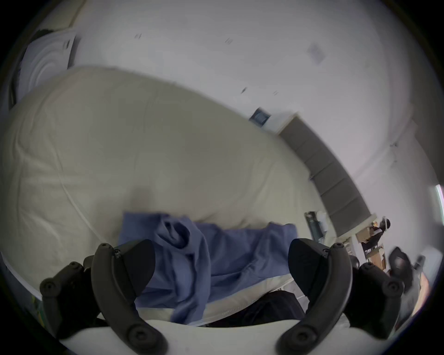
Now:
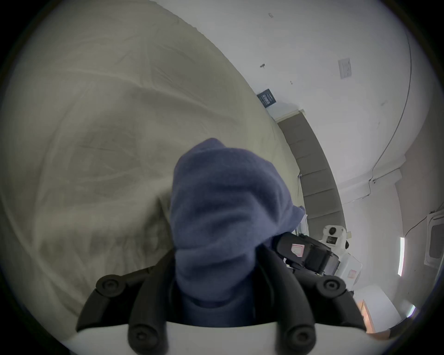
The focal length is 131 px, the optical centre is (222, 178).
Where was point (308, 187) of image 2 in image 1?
[322, 185]
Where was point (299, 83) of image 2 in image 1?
[282, 90]
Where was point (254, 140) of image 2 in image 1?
[239, 173]
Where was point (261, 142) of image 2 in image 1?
[249, 170]
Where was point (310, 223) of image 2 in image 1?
[334, 219]
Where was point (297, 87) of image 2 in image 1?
[282, 94]
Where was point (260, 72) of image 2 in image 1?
[245, 95]
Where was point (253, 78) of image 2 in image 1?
[241, 104]
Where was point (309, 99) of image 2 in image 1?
[298, 99]
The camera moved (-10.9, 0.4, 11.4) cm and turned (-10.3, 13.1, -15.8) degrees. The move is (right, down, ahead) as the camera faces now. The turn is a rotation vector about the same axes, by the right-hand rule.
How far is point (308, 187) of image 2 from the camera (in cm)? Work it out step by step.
Same point in image 1: (322, 185)
Lens distortion: too large to triangulate
Depth ~ 82.6 cm
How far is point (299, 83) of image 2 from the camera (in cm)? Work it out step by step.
Same point in image 1: (282, 90)
Lens distortion: too large to triangulate
Depth ~ 83.9 cm
